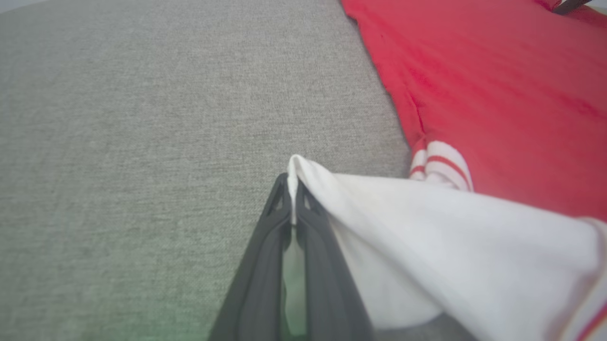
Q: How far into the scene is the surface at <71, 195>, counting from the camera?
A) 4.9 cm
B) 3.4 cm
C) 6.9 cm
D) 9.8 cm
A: D)
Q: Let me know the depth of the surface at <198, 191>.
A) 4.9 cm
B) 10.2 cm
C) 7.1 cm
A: B)
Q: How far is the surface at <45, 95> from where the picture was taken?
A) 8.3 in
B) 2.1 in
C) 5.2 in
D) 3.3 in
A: C)
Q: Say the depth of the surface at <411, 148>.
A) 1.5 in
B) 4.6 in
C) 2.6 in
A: B)
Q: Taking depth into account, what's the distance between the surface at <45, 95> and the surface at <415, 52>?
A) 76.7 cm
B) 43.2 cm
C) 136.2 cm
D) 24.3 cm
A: D)
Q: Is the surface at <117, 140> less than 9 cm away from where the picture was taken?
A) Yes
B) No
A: B)
